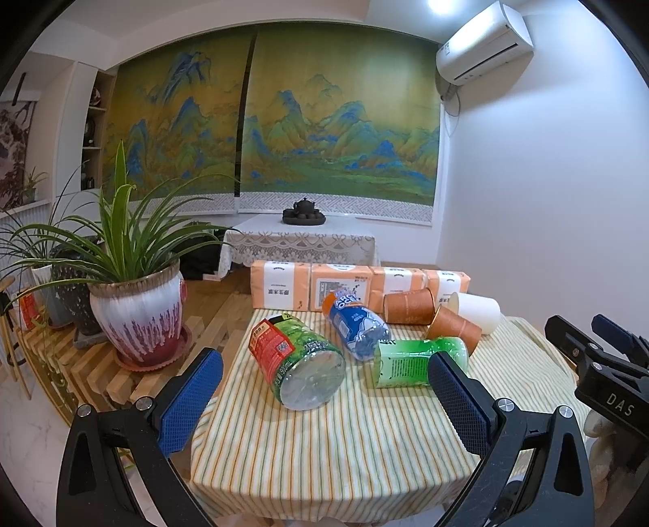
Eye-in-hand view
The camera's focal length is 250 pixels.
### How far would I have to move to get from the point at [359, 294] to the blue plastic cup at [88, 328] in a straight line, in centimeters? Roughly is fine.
This image doesn't seem to have a blue plastic cup in it.

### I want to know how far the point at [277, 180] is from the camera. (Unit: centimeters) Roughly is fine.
165cm

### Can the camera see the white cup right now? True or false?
true

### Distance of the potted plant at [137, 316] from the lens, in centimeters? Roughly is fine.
24cm

